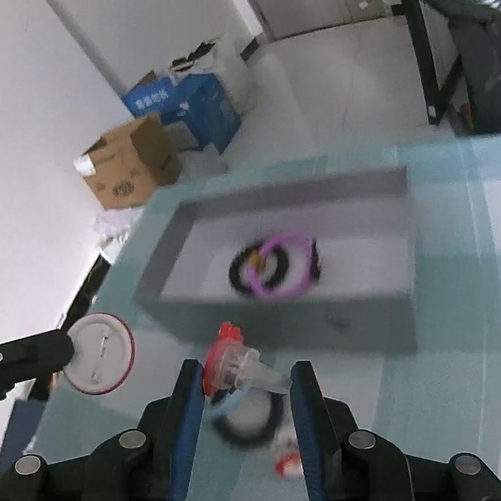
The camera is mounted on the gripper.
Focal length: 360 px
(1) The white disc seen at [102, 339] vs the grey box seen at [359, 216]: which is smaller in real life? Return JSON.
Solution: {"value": "white disc"}
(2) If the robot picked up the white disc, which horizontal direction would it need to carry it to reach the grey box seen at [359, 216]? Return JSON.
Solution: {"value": "right"}
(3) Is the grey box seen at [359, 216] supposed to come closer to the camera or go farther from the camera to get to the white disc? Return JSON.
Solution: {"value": "closer"}
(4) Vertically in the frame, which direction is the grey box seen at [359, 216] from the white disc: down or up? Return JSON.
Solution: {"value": "up"}
